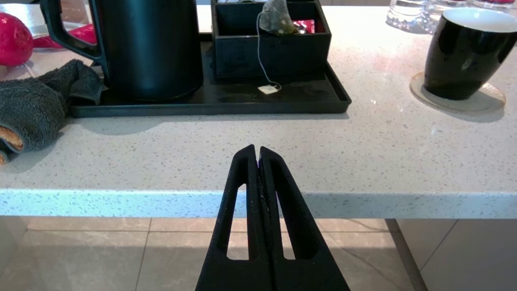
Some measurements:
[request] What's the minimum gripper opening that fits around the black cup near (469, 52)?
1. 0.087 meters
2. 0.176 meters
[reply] 1. 0.087 meters
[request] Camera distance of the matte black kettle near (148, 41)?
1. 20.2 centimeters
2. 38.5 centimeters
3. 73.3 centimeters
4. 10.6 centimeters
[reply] 2. 38.5 centimeters
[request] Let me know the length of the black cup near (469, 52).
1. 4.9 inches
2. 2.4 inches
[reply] 1. 4.9 inches
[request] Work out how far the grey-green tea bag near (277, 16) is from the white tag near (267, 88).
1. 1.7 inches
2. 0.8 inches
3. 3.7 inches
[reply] 3. 3.7 inches
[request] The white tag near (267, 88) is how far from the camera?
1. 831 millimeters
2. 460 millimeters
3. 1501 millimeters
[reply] 2. 460 millimeters
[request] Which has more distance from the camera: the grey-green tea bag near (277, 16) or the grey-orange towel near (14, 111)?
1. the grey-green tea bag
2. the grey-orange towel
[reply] 1. the grey-green tea bag
